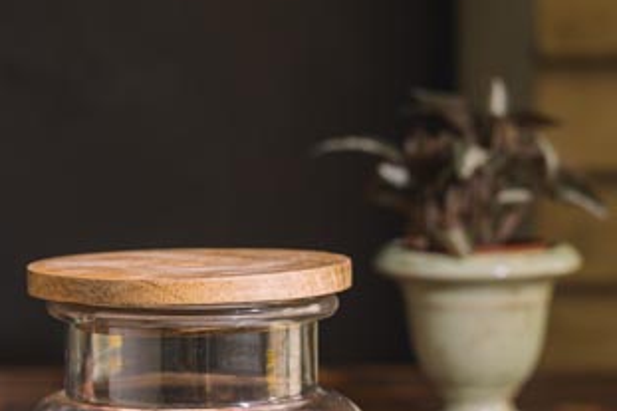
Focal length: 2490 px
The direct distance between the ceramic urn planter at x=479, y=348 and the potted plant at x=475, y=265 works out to 5 cm.
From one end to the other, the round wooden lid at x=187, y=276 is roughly 12 cm.
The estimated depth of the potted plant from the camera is 146 cm.
